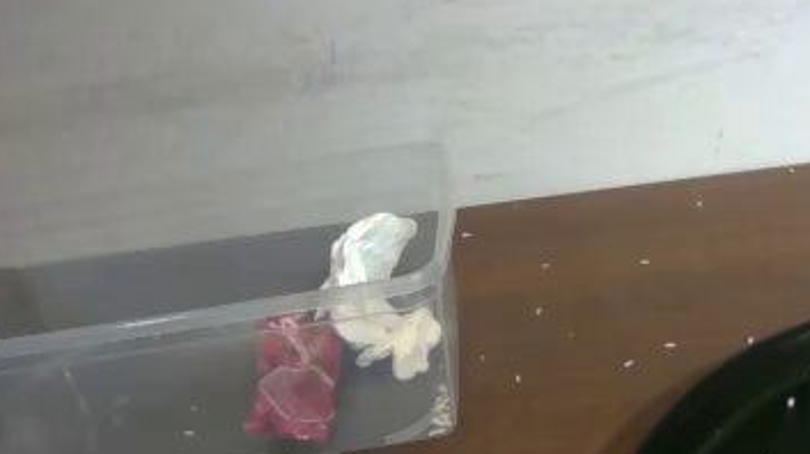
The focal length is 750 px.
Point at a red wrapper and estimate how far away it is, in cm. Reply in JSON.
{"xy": [301, 347], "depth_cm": 32.6}
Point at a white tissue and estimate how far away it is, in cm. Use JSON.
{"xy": [382, 335], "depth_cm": 32.9}
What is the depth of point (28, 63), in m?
0.577
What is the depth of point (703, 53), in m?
0.570
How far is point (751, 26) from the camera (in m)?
0.558
